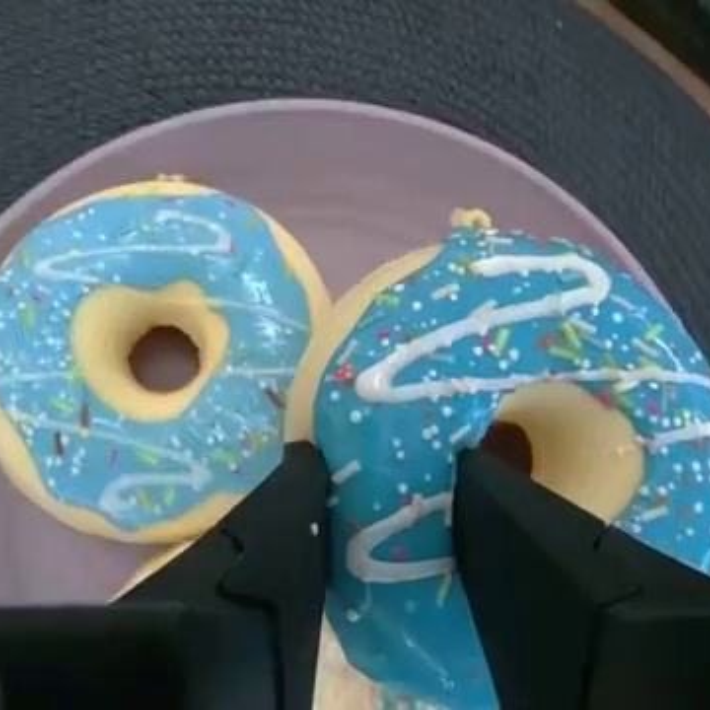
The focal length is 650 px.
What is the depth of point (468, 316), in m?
0.099
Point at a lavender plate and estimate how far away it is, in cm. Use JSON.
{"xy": [361, 170], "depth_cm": 17.1}
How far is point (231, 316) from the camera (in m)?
0.139
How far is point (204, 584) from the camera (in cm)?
6.2
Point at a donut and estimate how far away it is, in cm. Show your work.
Position in the image: (160, 255)
Edges: (81, 531), (190, 185)
Apparent size = √((190 − 81)² + (531 − 185)²) = 363 px
Actual size ≈ 7.8 cm
Distance = focal length × actual size ÷ apparent size = 650 × 7.8 ÷ 363 = 14.0 cm
